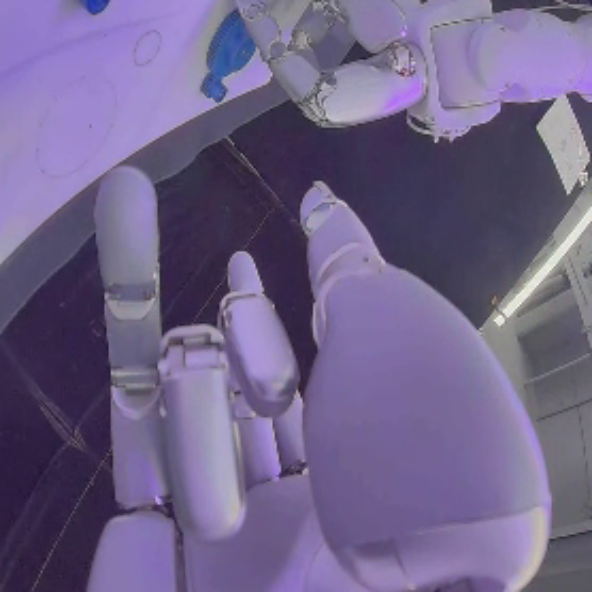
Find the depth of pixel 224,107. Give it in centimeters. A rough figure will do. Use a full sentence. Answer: Pixel 224,107 is at a depth of 34 centimeters.
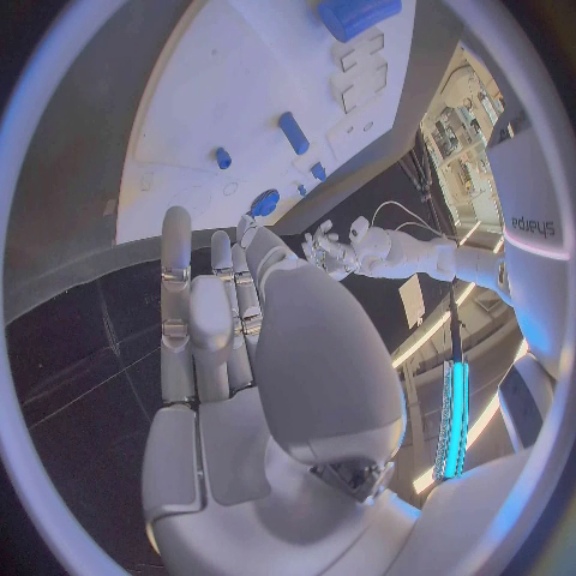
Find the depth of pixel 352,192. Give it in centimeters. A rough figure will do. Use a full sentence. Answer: Pixel 352,192 is at a depth of 68 centimeters.
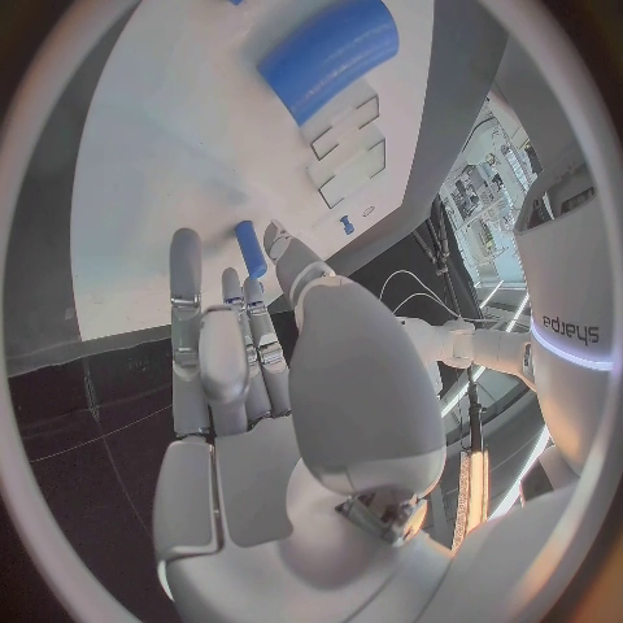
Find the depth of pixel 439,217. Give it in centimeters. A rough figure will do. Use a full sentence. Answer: Pixel 439,217 is at a depth of 57 centimeters.
